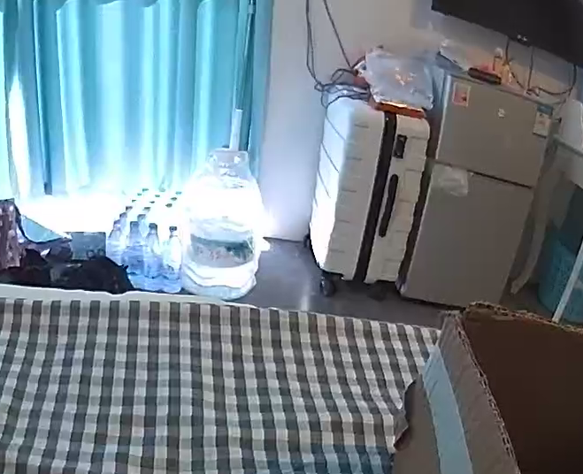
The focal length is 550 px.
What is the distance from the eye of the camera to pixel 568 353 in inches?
13.06

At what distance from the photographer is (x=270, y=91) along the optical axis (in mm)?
1904

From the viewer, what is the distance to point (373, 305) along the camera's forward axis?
5.812 ft

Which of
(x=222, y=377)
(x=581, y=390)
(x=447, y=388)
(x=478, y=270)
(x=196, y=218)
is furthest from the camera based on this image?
(x=478, y=270)

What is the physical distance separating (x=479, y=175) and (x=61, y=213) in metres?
1.437

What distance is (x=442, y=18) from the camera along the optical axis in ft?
5.876

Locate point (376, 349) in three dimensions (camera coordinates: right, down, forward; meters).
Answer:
(0.079, 0.099, 0.492)

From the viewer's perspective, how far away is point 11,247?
1519mm

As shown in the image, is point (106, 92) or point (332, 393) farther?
point (106, 92)

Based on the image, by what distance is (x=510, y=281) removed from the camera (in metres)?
2.095

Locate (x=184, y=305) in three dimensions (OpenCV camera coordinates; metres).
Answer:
(-0.096, 0.061, 0.481)

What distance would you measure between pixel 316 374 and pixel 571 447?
227mm

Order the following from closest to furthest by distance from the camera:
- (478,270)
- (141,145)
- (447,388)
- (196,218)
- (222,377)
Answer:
(447,388)
(222,377)
(196,218)
(478,270)
(141,145)

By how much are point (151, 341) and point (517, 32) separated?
1838 millimetres

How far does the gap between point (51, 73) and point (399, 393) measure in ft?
6.049

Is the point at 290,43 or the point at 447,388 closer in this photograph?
the point at 447,388

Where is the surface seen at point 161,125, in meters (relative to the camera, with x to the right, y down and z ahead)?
(-0.455, -0.428, 1.975)

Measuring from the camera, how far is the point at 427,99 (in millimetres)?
1606

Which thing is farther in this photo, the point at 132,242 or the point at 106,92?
the point at 106,92

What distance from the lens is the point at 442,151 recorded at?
1612 millimetres

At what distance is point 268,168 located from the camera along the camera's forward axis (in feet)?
6.566

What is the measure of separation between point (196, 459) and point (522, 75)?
1958mm

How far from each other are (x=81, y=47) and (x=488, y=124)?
4.542ft
